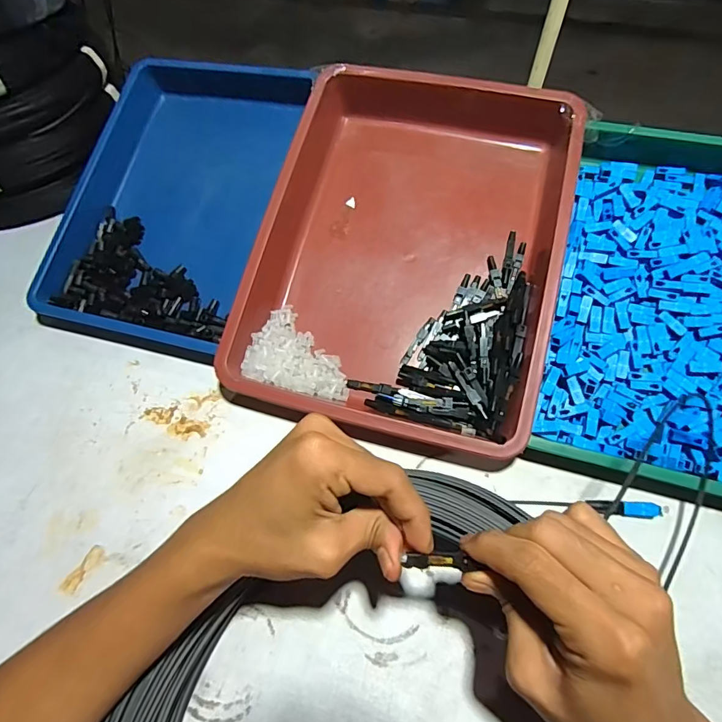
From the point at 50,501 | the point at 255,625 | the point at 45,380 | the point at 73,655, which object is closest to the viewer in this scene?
the point at 73,655

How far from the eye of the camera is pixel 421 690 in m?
0.291

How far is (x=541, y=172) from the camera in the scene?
44.2 cm

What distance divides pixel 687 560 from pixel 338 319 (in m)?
0.342

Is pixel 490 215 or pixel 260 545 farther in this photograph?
pixel 490 215

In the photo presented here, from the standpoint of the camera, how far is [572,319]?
39.2 centimetres

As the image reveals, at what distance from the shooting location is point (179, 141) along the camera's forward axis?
1.649 feet

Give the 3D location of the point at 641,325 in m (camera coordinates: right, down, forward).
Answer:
(0.246, -0.032, 0.391)

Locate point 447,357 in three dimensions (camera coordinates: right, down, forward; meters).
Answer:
(0.078, -0.005, 0.401)

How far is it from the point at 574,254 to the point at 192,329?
37.4 cm

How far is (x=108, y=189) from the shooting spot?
1.660 ft

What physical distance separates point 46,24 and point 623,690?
0.719m

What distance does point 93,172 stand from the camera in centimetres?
49.0

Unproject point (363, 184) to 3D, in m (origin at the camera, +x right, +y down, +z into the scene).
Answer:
(0.003, -0.187, 0.472)

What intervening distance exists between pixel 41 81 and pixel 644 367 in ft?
2.224

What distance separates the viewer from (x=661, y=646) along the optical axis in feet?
0.613

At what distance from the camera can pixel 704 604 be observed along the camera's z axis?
1.035 ft

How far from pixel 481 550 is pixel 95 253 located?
19.12 inches

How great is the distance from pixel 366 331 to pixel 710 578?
32.7 centimetres

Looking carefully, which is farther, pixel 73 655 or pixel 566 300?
pixel 566 300

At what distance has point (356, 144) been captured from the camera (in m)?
0.482

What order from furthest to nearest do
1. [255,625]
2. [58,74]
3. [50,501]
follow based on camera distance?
[58,74] → [50,501] → [255,625]

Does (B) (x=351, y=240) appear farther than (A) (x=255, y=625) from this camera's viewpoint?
Yes
